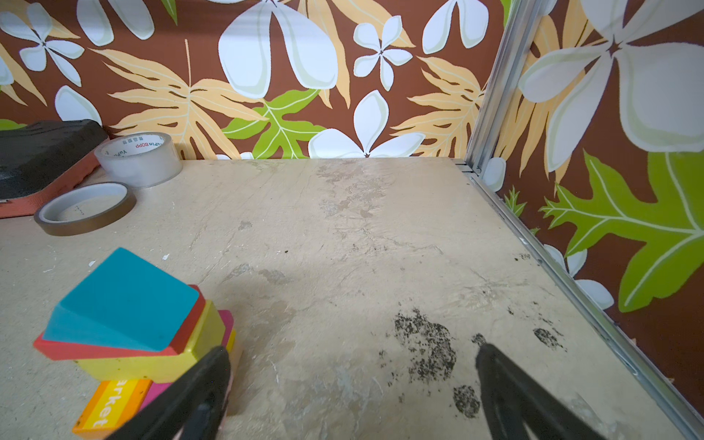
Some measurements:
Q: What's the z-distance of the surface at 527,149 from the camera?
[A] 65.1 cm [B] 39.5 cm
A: B
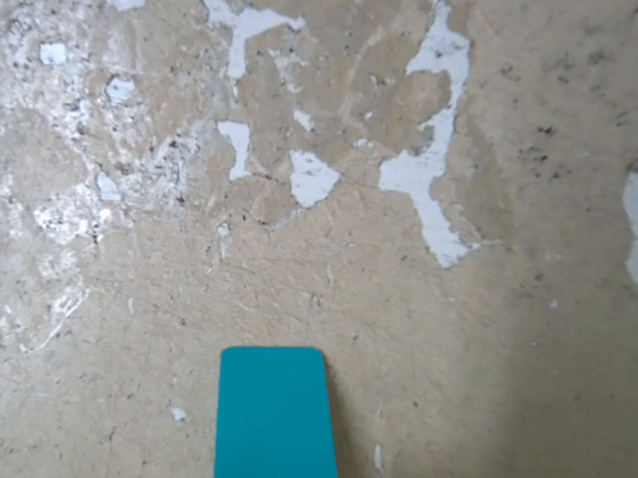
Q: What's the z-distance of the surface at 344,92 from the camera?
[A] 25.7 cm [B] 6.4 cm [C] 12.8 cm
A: C
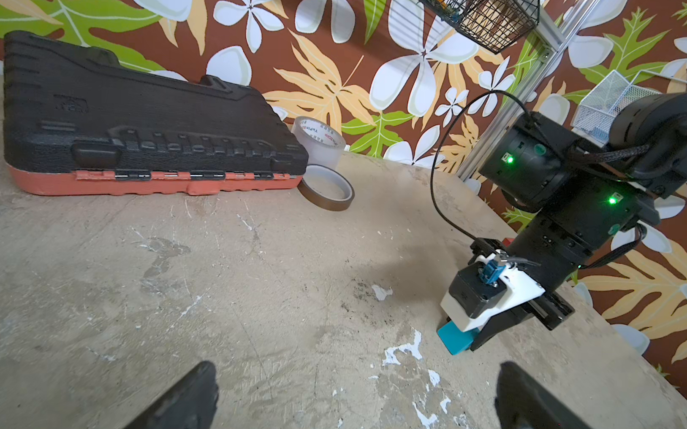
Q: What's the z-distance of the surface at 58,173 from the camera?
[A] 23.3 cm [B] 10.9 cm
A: A
